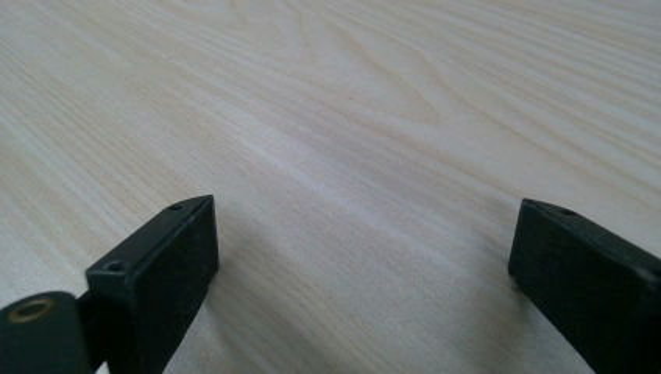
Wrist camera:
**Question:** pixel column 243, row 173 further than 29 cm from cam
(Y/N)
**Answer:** N

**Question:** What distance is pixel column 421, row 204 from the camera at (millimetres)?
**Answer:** 111 mm

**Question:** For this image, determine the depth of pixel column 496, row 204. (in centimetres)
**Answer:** 11.0 cm

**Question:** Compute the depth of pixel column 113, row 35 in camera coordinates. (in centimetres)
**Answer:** 15.0 cm

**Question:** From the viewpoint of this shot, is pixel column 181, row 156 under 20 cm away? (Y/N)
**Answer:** Y

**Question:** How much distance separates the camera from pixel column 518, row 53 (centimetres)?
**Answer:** 14.2 cm

